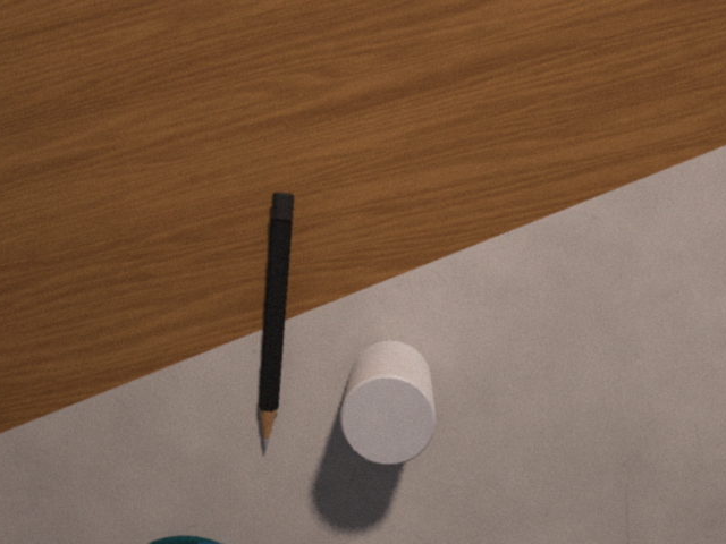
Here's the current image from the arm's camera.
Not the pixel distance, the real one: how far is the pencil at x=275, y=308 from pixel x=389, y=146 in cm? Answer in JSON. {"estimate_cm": 9.7}
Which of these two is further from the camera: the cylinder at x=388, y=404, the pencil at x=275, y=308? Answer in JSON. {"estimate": "pencil"}
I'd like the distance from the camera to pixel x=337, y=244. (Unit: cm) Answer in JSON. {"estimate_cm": 29.3}
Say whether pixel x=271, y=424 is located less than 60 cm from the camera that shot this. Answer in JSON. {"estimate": true}
